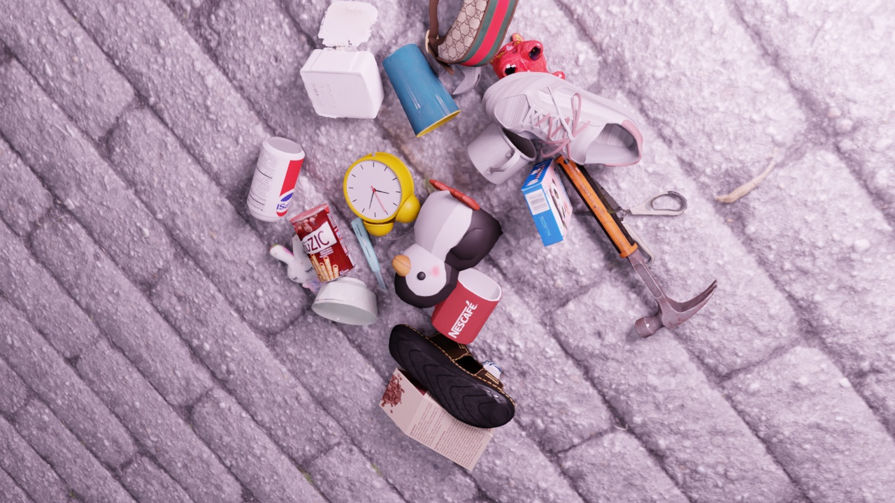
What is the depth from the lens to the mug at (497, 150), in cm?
93.8
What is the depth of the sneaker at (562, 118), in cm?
86.4
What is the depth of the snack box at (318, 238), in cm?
110.9
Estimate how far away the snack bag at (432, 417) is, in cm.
117.2
